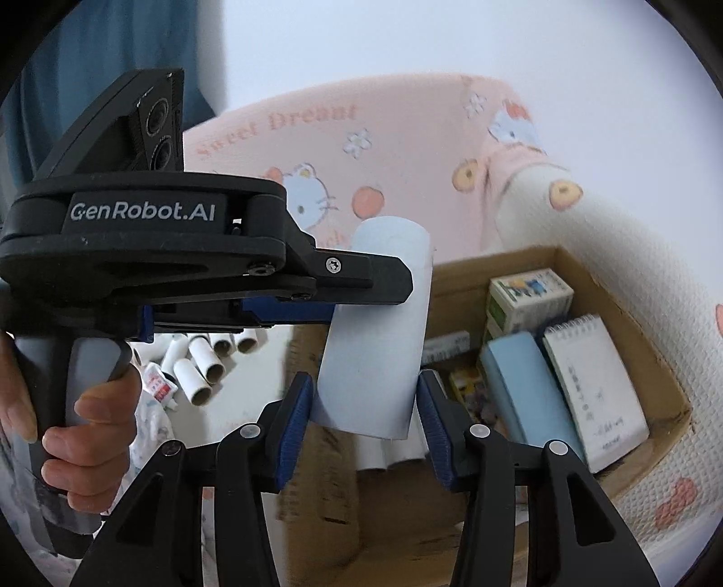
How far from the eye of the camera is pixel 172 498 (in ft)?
0.150

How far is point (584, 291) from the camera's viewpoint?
0.711 ft

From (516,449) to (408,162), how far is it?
0.529 meters

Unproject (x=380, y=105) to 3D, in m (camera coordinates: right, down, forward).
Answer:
(0.036, -0.377, 0.433)

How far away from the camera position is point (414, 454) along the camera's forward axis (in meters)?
0.260

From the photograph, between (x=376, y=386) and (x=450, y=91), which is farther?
(x=450, y=91)

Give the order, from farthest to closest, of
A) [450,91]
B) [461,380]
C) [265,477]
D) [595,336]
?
[450,91] > [461,380] > [595,336] > [265,477]

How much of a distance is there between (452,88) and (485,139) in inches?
5.09

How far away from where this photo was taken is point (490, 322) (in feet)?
0.913

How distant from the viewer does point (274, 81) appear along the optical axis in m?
0.430

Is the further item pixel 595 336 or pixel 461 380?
pixel 461 380

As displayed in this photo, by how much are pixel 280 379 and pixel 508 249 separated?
0.440 m

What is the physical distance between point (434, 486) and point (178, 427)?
40.3 cm

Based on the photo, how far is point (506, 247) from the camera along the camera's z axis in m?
0.435

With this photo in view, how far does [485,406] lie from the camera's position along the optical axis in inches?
11.37

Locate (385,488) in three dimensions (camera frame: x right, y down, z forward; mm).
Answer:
(26, 202, 255)

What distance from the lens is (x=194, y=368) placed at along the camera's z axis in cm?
42.7

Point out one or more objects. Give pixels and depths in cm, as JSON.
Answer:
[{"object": "spiral notebook", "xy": [592, 389], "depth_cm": 16.1}, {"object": "box", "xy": [497, 258], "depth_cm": 25.4}]
